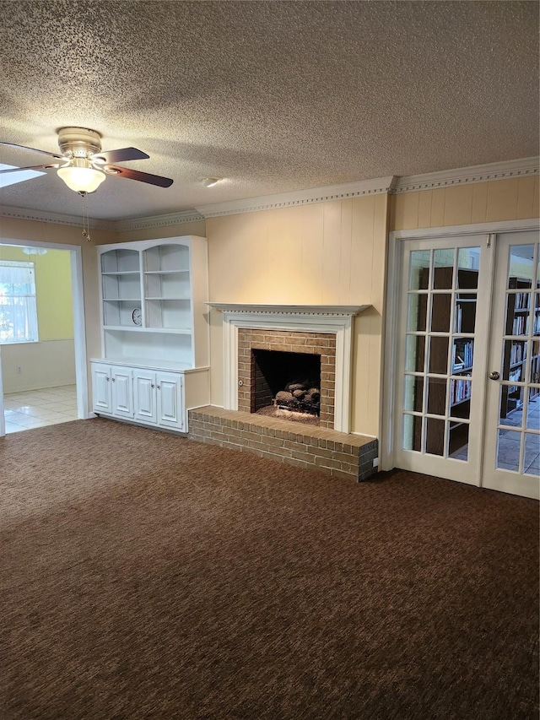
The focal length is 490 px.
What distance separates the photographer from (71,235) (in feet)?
19.4

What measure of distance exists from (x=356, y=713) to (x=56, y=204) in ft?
16.8

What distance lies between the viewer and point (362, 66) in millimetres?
2100

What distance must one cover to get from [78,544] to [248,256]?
3.16 metres

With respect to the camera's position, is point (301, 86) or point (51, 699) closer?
point (51, 699)

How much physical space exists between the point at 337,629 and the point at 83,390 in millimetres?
4807

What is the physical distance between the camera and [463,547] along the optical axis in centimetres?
300

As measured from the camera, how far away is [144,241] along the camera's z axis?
18.6 ft

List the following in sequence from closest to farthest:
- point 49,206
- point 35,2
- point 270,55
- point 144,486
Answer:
1. point 35,2
2. point 270,55
3. point 144,486
4. point 49,206

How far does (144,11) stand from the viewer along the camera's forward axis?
1.71 m

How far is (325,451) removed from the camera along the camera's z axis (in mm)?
4223

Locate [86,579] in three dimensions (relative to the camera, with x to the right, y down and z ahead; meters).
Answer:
(-1.00, 1.20, 2.67)

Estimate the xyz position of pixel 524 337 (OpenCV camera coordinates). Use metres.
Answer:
(1.90, -0.17, 3.65)

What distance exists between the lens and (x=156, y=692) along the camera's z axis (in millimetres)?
1901

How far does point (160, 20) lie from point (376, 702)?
264 cm

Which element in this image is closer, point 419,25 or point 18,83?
point 419,25

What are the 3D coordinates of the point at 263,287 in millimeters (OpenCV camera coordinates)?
(-64, -738, 4980)

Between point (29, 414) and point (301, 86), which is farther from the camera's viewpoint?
point (29, 414)

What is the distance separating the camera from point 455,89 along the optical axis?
2.32 meters

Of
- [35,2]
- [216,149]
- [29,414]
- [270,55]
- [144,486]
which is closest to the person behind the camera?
[35,2]

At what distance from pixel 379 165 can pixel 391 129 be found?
30.2 inches

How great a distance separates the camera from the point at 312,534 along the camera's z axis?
3.16 meters

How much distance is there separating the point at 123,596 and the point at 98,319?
4.41 meters
